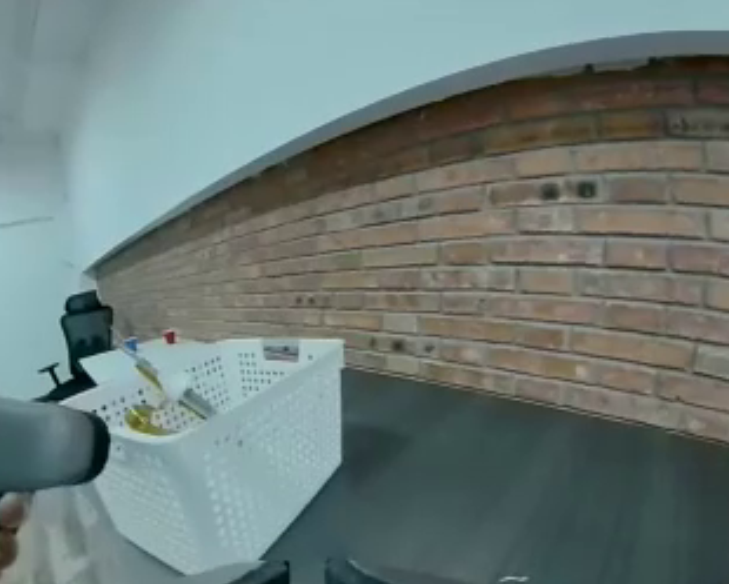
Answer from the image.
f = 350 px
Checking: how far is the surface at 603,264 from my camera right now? The depth is 664mm.
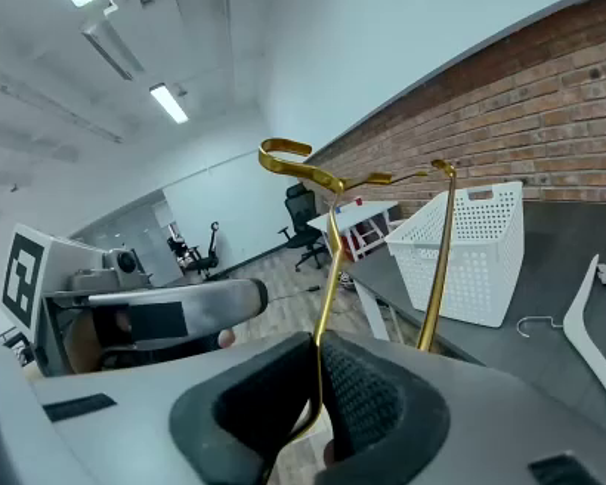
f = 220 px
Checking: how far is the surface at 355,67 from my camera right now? The depth is 1165mm.
